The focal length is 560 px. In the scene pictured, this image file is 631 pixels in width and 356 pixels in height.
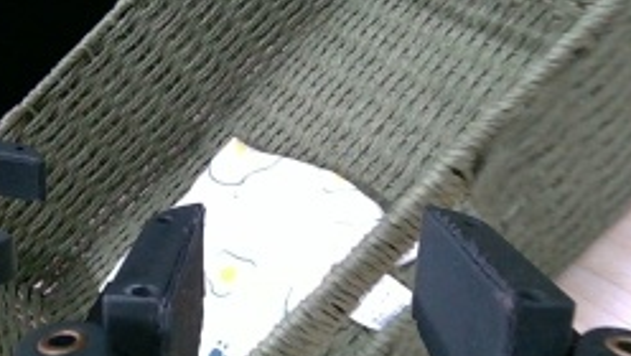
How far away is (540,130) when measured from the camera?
0.622 ft

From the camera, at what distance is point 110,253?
1.291 feet

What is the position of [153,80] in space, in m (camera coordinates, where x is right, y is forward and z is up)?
(-0.112, 0.376, 0.068)

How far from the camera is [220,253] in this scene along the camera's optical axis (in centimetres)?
32.4

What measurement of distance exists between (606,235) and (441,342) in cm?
20.6

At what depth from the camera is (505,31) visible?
350mm

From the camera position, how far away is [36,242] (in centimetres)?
37.7

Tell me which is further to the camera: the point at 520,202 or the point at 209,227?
the point at 209,227

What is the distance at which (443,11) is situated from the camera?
1.251ft

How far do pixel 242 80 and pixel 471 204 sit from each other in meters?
0.268

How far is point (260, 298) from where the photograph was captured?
29.8 centimetres

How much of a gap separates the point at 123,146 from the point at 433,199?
0.274m

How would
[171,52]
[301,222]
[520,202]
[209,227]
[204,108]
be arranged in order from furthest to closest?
[204,108], [171,52], [209,227], [301,222], [520,202]

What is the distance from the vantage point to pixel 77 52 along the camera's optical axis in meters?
0.338

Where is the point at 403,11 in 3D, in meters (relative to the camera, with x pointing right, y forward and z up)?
(0.059, 0.399, 0.115)

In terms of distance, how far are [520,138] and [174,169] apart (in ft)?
0.939

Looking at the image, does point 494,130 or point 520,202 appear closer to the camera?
point 494,130

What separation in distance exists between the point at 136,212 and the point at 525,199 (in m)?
0.289

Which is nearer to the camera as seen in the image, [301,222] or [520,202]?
[520,202]

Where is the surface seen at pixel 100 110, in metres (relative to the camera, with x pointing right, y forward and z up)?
(-0.145, 0.362, 0.046)

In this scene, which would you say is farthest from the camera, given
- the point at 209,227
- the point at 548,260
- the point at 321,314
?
the point at 209,227

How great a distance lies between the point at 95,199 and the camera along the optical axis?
39.0 centimetres
